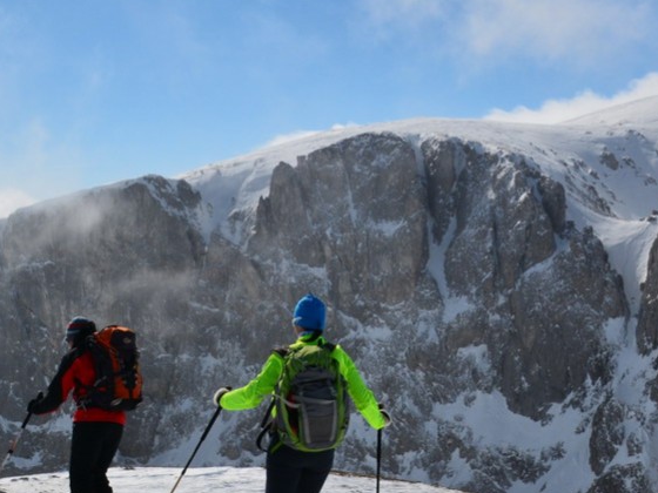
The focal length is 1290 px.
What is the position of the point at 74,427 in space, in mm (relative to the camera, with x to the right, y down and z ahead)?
(-3056, 2207, 15960)

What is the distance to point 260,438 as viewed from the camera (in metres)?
12.9

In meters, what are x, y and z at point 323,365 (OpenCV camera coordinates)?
(-0.04, 1.23, 13.23)

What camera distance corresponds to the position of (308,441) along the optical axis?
13.1 m

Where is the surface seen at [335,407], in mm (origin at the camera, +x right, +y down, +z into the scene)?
(78, 1649, 13143)

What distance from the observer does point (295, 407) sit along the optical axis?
517 inches

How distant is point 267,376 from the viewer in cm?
1327

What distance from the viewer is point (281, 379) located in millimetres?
13223

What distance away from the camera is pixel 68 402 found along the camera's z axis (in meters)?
16.5

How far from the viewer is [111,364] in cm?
1606

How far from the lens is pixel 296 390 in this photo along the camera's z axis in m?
13.2

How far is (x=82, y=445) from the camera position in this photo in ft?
52.1
